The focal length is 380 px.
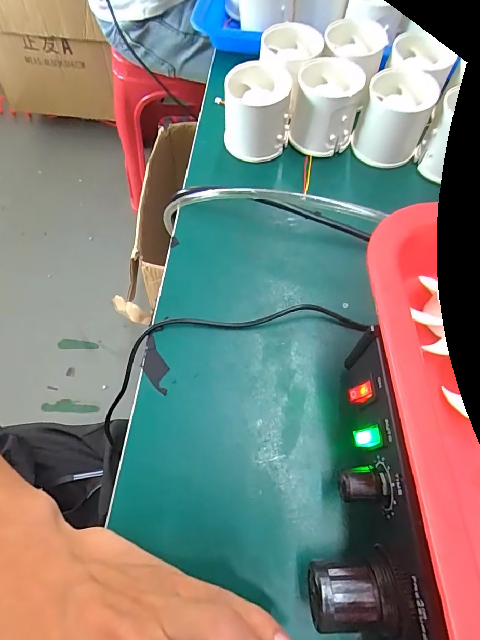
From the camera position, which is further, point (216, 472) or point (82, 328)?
point (82, 328)

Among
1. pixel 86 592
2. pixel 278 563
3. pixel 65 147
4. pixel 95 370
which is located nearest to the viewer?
pixel 86 592

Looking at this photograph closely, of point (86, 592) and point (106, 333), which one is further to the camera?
point (106, 333)

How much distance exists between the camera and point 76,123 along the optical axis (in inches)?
55.67

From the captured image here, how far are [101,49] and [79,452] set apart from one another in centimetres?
118.7

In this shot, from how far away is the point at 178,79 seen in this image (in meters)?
0.840

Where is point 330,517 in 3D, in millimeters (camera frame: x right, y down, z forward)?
(50, 109, 209)

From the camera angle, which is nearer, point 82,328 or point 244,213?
point 244,213

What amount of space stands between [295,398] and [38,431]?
314 millimetres

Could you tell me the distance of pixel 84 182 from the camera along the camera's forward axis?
4.332 feet

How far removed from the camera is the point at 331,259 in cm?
28.7

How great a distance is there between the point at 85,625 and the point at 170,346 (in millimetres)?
147

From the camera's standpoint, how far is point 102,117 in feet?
4.270

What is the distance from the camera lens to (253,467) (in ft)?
0.723

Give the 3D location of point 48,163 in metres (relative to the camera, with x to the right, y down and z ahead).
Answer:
(-0.697, -0.571, 1.374)

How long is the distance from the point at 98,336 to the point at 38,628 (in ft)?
3.092

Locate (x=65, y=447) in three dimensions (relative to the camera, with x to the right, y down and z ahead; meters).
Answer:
(-0.177, 0.129, 0.382)

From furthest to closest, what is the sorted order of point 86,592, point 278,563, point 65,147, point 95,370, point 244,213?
point 65,147 → point 95,370 → point 244,213 → point 278,563 → point 86,592

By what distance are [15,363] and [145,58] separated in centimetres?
79.4

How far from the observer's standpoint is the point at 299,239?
0.961 ft

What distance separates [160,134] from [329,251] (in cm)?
66.1

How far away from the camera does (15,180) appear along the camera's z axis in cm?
138.9

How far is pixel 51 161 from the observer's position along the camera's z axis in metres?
1.380
